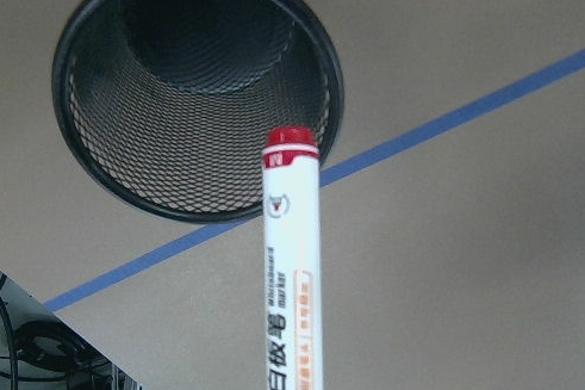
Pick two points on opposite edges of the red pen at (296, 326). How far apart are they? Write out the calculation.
True size ≈ 1.3 cm
Edges: (267, 327), (322, 326)
Size in pixels = sqrt((322 - 267)^2 + (327 - 326)^2) = 55 px
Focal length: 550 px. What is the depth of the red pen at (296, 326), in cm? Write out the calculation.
Depth = focal length * true size / size in pixels = 550 * 1.3 / 55 = 13.0 cm
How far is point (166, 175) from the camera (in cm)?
22.2
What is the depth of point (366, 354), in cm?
43.3
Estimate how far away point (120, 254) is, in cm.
35.6
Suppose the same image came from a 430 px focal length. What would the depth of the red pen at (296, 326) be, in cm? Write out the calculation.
Depth = focal length * true size / size in pixels = 430 * 1.3 / 55 = 10.2 cm
